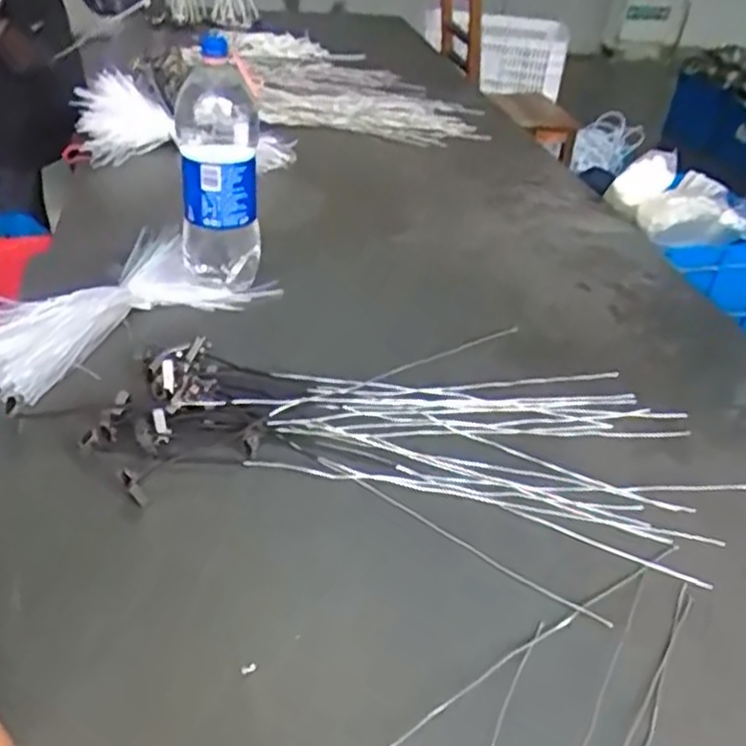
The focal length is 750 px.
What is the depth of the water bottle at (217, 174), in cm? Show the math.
Edge pixels: (215, 32), (218, 281)
Real span ≈ 33.3 cm
Span in pixels = sqrt((218 - 215)^2 + (281 - 32)^2) = 249 px
Distance from the camera = focal length * real span / span in pixels = 750 * 33.3 / 249 = 100.3 cm
